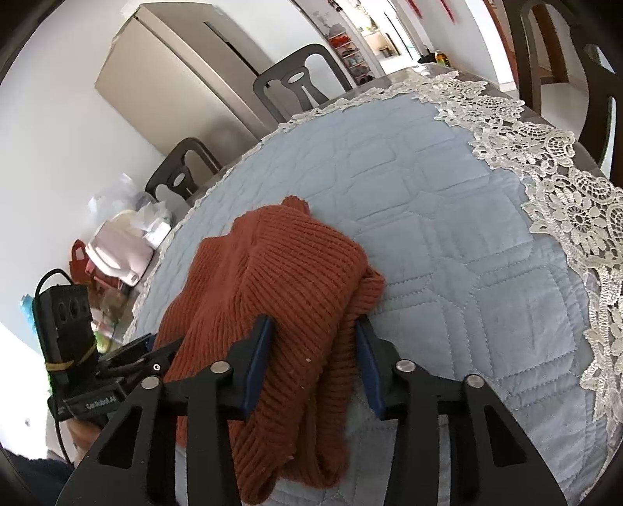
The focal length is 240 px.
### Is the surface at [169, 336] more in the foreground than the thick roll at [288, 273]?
nope

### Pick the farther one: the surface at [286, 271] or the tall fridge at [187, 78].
I'd go with the tall fridge at [187, 78].

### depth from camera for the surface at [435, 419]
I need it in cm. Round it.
Roughly 5 centimeters from the viewpoint.

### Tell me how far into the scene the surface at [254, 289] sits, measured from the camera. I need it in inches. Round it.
About 5 inches.

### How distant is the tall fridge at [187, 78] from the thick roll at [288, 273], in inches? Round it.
Approximately 49 inches.

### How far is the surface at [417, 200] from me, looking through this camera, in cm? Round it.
Approximately 15 centimeters.

